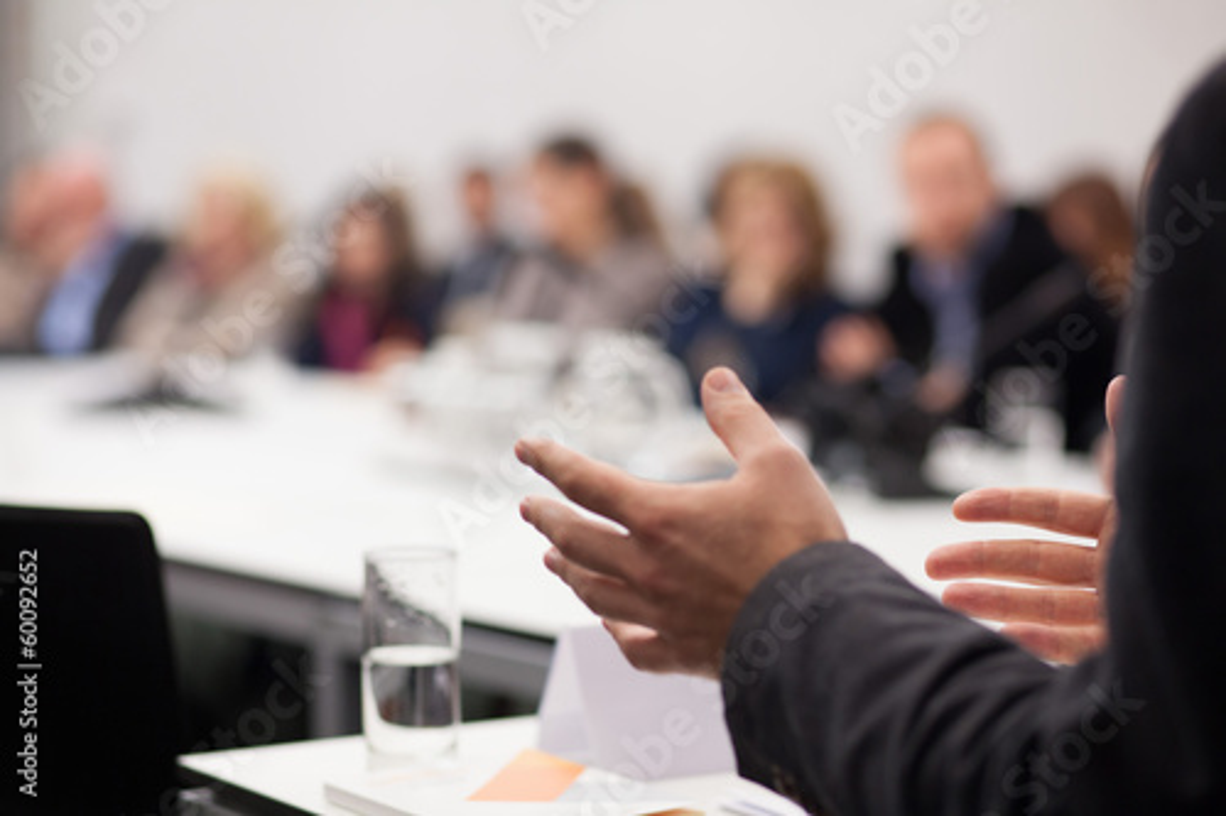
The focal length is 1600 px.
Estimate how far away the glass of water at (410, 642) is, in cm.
106.8
